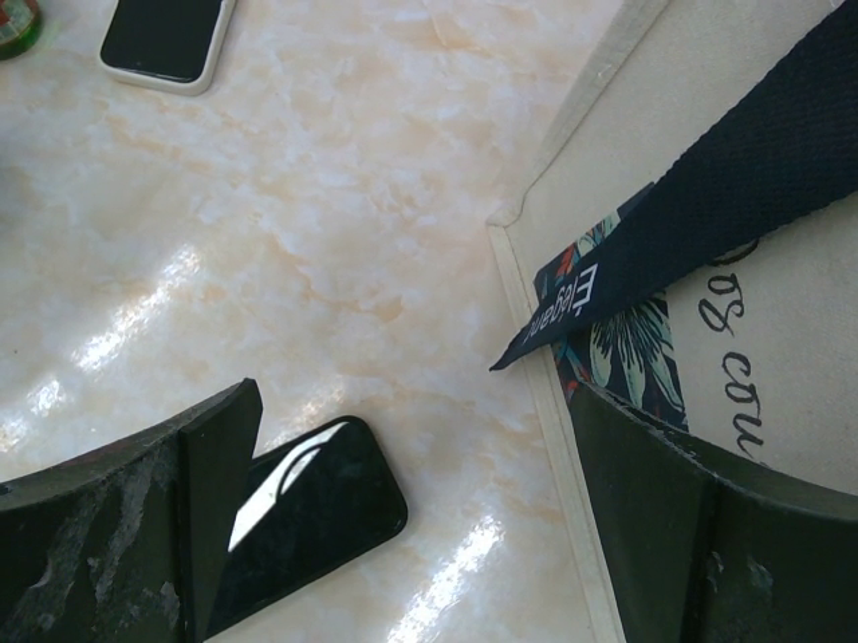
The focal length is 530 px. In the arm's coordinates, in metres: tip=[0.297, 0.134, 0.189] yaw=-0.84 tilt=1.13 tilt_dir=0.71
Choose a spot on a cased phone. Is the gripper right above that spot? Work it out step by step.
Cased phone: at (164, 34)
Where the gripper would land: (400, 433)
Offset right in the picture: about -0.169 m
Offset up in the picture: about 0.263 m
Picture right, in the arm's axes = (cos(yaw), sin(yaw)) = (cos(-0.84), sin(-0.84)) = (0.667, -0.745)
Picture up, in the arm's axes = (-sin(yaw), cos(yaw)) = (0.745, 0.667)
Move = offset right * picture right + offset up * picture up = -0.169 * (0.667, -0.745) + 0.263 * (0.745, 0.667) = (0.083, 0.301) m
Goal = tip + move = (0.297, 0.134) + (0.083, 0.301) = (0.380, 0.435) m
Distance to move = sqrt(0.083^2 + 0.301^2) = 0.312 m
Lined up (within 0.02 m)? 0.312 >= 0.02, so no
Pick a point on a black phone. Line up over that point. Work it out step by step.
Black phone: at (302, 516)
Where the gripper would land: (400, 433)
Offset right in the picture: about -0.055 m
Offset up in the picture: about -0.048 m
Picture right, in the arm's axes = (cos(yaw), sin(yaw)) = (cos(-0.84), sin(-0.84)) = (0.667, -0.745)
Picture up, in the arm's axes = (-sin(yaw), cos(yaw)) = (0.745, 0.667)
Move = offset right * picture right + offset up * picture up = -0.055 * (0.667, -0.745) + (-0.048) * (0.745, 0.667) = (-0.072, 0.009) m
Goal = tip + move = (0.297, 0.134) + (-0.072, 0.009) = (0.225, 0.143) m
Distance to move = sqrt((-0.072)^2 + 0.009^2) = 0.073 m
Lined up before the move (within 0.02 m)? 0.073 >= 0.02, so no
